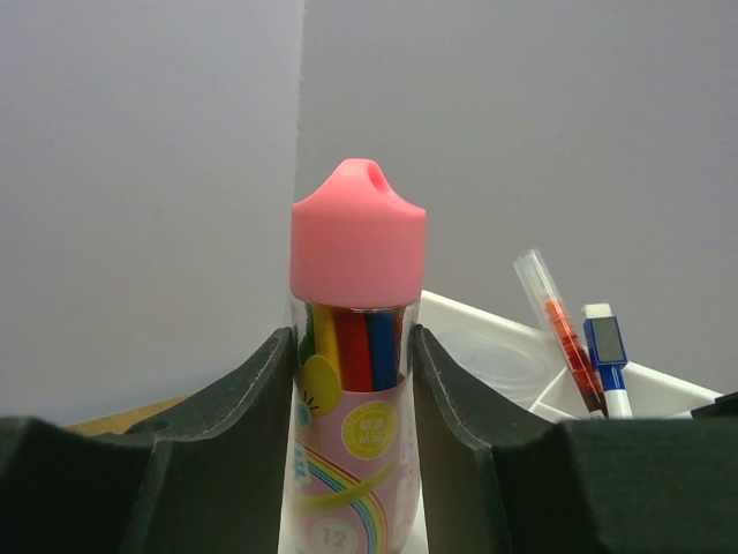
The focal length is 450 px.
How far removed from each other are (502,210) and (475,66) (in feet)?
0.464

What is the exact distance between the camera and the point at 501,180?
1.394ft

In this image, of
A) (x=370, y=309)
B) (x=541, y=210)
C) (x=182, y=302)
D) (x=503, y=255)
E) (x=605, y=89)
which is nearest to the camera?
(x=370, y=309)

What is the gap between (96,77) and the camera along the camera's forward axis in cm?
47.2

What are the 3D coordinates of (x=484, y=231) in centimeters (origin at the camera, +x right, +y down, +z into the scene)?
(11.1, -4.7, 44.4)

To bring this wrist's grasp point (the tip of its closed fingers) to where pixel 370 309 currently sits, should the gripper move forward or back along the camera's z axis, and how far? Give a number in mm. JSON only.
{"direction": "back", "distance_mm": 31}

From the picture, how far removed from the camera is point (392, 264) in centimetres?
11.7

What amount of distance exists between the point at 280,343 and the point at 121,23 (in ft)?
1.673

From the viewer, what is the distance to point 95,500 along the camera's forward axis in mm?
43

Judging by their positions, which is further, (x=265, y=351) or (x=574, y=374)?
(x=574, y=374)

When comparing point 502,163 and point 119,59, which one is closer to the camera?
point 502,163

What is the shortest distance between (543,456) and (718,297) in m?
0.356

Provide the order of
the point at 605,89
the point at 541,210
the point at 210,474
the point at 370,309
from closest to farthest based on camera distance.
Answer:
1. the point at 210,474
2. the point at 370,309
3. the point at 605,89
4. the point at 541,210

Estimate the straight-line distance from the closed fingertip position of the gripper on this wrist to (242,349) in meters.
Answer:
0.590

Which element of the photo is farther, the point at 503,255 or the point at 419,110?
the point at 419,110

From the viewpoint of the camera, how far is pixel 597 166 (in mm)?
361

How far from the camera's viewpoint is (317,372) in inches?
4.86

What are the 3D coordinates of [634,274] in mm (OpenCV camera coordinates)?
(204, -4, 349)

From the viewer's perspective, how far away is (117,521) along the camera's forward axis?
0.046 metres

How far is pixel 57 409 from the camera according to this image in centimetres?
54.0

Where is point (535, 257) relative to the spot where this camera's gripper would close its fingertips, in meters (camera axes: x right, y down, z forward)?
(0.089, -0.031, 0.081)

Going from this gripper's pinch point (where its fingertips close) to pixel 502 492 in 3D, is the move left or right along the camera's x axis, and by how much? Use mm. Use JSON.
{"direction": "right", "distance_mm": 20}

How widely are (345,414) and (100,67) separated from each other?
0.516 meters

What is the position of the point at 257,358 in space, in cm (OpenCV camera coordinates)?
(-2.9, 2.0, 11.6)

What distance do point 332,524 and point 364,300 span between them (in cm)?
7.1

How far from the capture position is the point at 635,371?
20.1 centimetres

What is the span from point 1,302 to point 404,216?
53.7 cm
